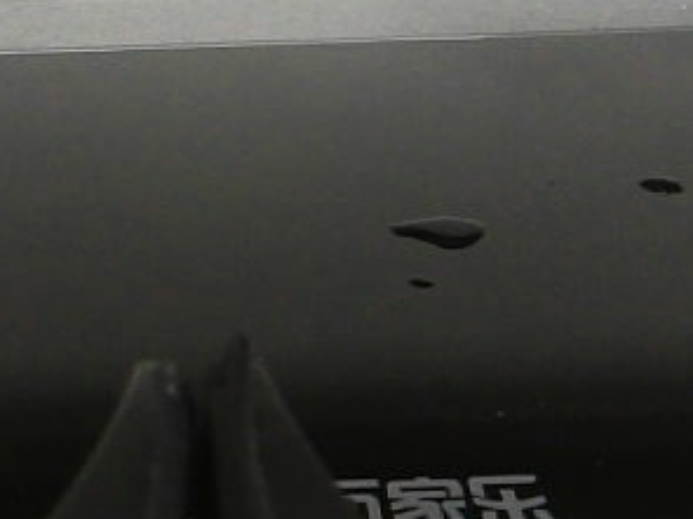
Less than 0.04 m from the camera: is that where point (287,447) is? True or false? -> false
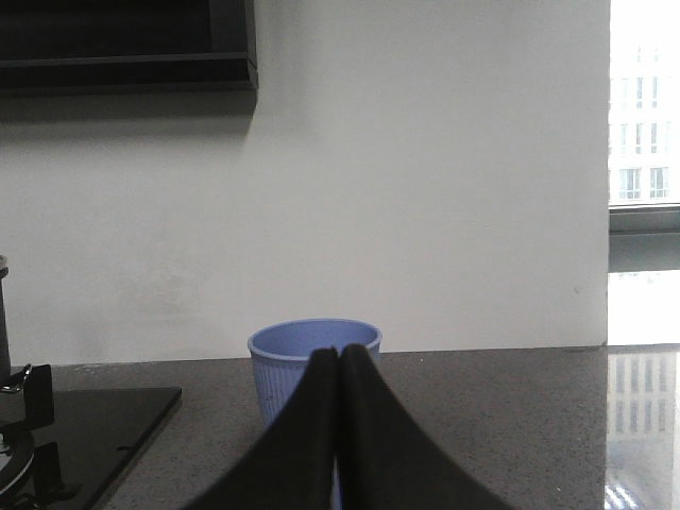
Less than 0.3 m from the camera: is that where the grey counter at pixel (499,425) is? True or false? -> false
